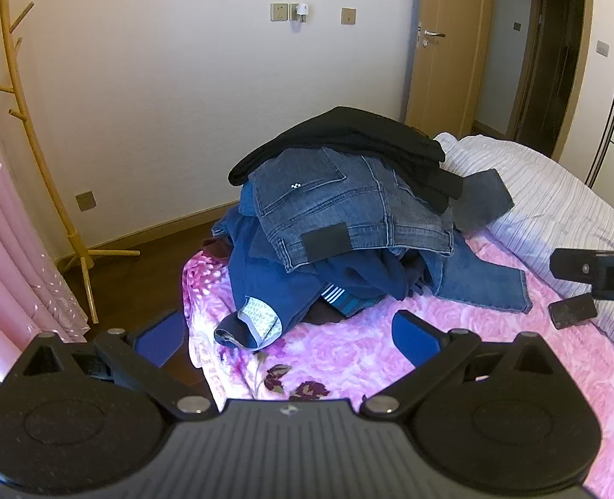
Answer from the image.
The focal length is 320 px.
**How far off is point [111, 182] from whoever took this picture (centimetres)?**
125.5 cm.

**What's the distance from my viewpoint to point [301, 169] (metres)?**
0.565 m.

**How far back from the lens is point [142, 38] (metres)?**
0.958 m.

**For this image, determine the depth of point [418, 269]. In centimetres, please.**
65.6 cm.

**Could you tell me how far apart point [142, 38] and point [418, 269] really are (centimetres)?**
128.0 cm.

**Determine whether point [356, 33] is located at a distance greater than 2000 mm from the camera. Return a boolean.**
False

